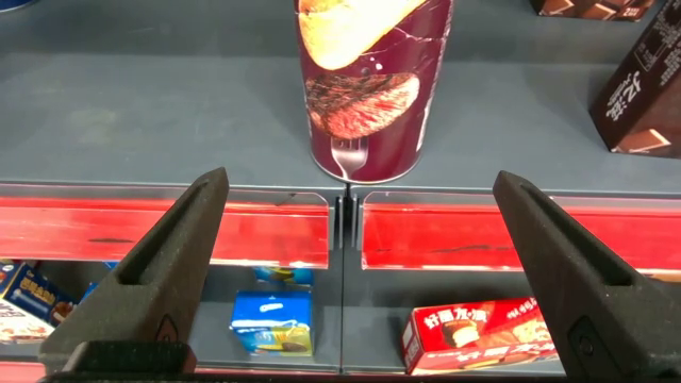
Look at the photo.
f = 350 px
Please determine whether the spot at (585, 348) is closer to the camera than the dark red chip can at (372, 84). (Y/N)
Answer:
Y
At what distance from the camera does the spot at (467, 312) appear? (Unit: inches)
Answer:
17.4 inches.
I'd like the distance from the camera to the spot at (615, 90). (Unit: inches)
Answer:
About 8.1 inches.
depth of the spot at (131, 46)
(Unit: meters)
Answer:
0.290 meters from the camera.
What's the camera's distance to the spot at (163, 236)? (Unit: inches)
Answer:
Around 3.4 inches.
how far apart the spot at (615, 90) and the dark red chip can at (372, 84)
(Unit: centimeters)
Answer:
16.3 centimeters or so.
